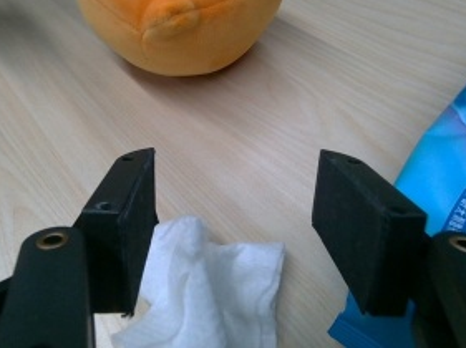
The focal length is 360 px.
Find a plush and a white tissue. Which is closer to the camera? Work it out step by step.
Plush: at (179, 5), depth ~ 19.0 cm
White tissue: at (209, 287), depth ~ 13.8 cm
Comparison: 13.8 < 19.0
Answer: white tissue
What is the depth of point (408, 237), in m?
0.069
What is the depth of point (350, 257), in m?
0.082
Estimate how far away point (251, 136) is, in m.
0.219
